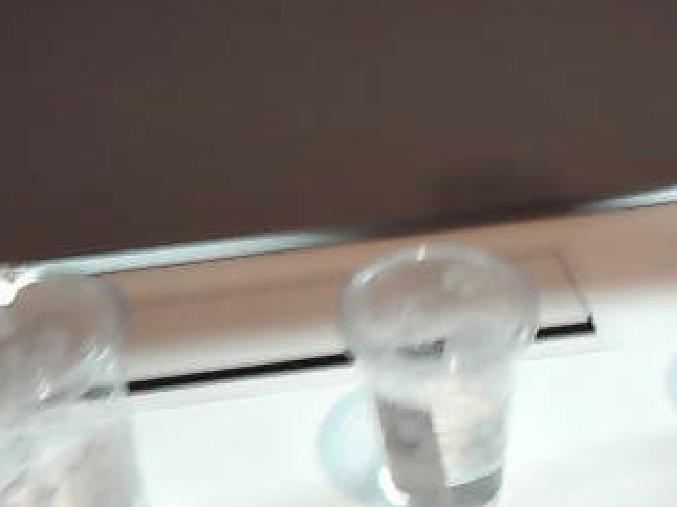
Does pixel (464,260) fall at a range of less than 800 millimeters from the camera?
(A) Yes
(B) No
A
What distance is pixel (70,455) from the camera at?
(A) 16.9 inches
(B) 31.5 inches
A
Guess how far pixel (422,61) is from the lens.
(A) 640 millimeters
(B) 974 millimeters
A
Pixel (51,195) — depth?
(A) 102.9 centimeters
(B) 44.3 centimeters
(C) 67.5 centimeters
C
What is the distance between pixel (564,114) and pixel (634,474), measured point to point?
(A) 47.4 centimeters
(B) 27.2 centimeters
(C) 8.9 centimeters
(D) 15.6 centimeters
B
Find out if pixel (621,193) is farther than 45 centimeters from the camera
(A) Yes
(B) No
A
